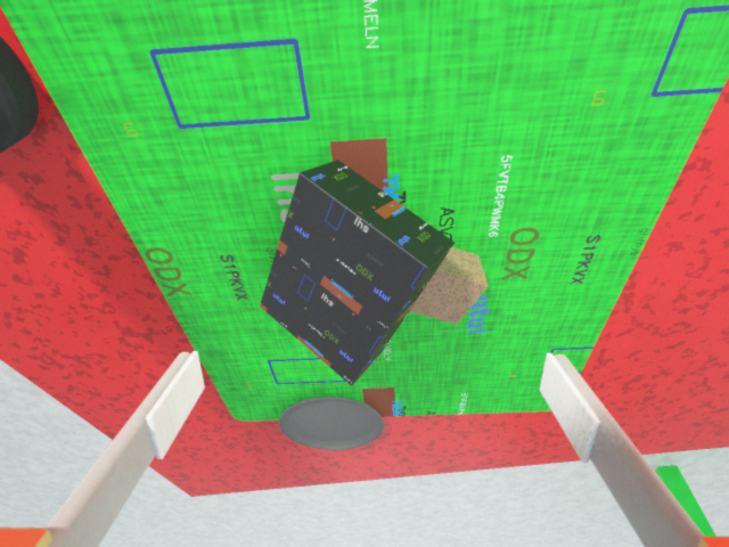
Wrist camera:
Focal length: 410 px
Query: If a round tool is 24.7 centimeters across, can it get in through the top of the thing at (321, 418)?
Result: no
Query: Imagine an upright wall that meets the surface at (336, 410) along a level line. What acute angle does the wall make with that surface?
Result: 90°
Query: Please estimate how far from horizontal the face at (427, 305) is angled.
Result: 0°
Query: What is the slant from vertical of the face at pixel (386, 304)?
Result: 55°
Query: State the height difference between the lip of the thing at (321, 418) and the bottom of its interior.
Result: 0.8 centimeters
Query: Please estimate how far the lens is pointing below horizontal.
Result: 48°
